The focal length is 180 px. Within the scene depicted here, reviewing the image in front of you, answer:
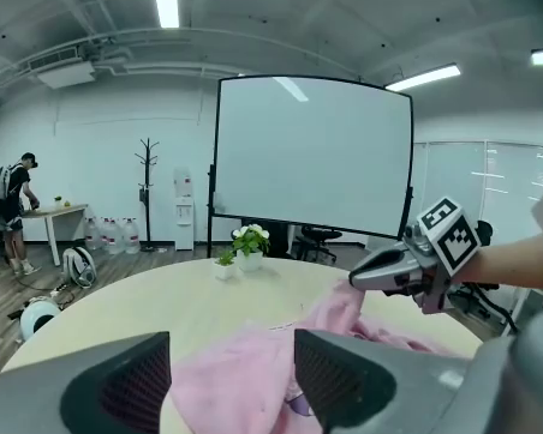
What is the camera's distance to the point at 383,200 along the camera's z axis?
1.061 metres

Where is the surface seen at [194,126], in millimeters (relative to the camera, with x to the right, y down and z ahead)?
(-1161, -1485, 2610)

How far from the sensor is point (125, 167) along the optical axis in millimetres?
2249

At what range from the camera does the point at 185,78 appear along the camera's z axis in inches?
98.12

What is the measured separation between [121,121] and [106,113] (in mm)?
354

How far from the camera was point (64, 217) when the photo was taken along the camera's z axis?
6.144 feet

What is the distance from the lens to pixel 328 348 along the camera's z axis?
6.5 centimetres

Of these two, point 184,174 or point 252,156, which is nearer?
point 252,156

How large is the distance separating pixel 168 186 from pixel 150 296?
2.635 meters

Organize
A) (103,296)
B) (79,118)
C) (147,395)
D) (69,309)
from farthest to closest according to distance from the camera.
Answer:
(79,118) → (103,296) → (69,309) → (147,395)

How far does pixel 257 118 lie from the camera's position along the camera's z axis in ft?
3.416

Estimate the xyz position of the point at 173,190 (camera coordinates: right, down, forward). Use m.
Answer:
(-1.484, -0.457, 2.545)

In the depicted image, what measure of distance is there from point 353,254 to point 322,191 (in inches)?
118.05

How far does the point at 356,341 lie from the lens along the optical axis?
0.066m

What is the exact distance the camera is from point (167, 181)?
251.3 cm

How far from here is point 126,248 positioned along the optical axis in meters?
2.192

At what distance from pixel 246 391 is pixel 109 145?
345.5 cm

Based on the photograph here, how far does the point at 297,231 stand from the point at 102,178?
132.05 inches

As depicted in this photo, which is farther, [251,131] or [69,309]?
[251,131]

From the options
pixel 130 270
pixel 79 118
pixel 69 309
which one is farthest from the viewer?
pixel 79 118

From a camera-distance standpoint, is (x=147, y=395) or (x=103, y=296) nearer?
(x=147, y=395)

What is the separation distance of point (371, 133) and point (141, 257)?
9.312 ft

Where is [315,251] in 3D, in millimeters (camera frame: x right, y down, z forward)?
(787, 592, 3218)
